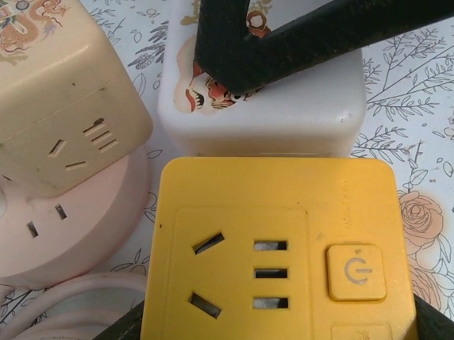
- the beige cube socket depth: 11 cm
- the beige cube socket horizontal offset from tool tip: Left 7 cm
